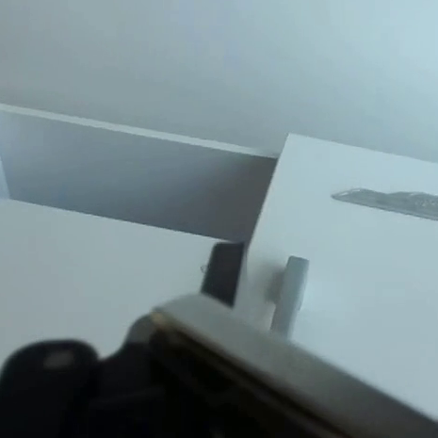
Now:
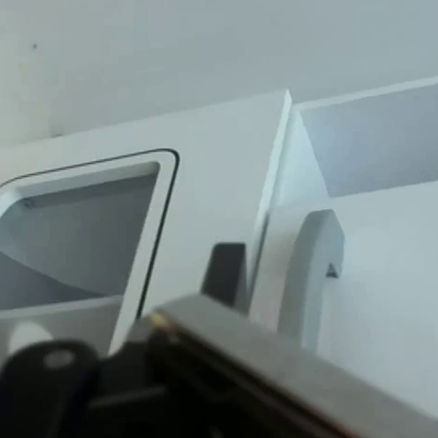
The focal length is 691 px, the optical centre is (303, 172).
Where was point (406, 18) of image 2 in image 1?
[101, 65]
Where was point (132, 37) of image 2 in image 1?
out of view
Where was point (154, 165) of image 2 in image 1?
out of view
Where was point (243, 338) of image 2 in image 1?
on the gripper
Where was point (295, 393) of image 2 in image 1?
on the gripper
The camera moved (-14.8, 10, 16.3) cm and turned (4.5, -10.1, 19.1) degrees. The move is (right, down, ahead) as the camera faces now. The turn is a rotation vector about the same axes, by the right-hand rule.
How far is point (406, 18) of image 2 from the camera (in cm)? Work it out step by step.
Match in image 1: (101, 65)
Lens distortion: small
With the camera's turn undone = (101, 65) rotated by (-4.5, 10.1, -19.1) degrees = (213, 171)
Disparity in x = 213 - 406 = -193 px
Pixels from centre = 213 - 303 = -90 px
Depth = (focal length * move right - pixels from centre * move ahead) / disparity = (691 * (-14.8) - (-90) * 16.3) / (-193) = (-10226.8 - (-1467)) / (-193) = -8759.8 / (-193) = 45.4 cm
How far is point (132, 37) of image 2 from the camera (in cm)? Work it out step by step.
Match in image 1: out of view, so can't triangulate
Depth by eye: about 48.8 cm
